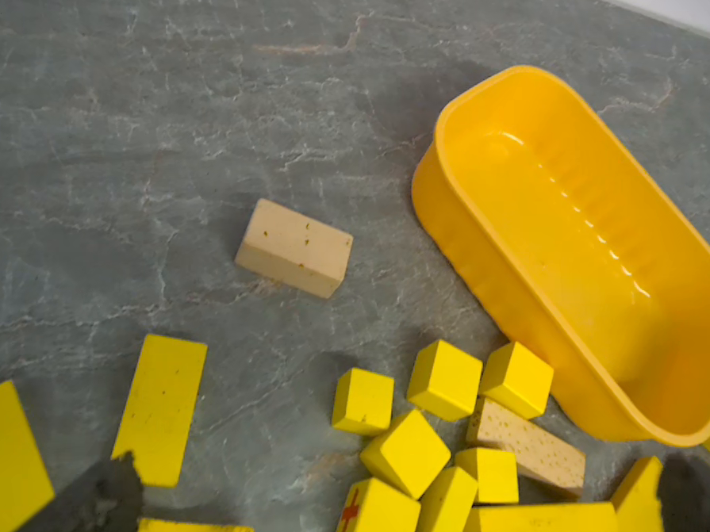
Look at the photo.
**Which side of the frame, right or left, holds the yellow building block at pixel column 167, row 375?
(a) right (b) left**
(b) left

**If the items were numbered upward starting from the bottom of the picture, which of the yellow building block at pixel column 167, row 375 or the red-cross yellow block at pixel column 379, row 517 gets the smaller number?
(a) the yellow building block (b) the red-cross yellow block**
(b) the red-cross yellow block

**If you swept your eyes down from the top edge of the picture, which of the red-cross yellow block at pixel column 379, row 517 or the yellow building block at pixel column 167, row 375 would you come to first?
(a) the red-cross yellow block (b) the yellow building block**
(b) the yellow building block

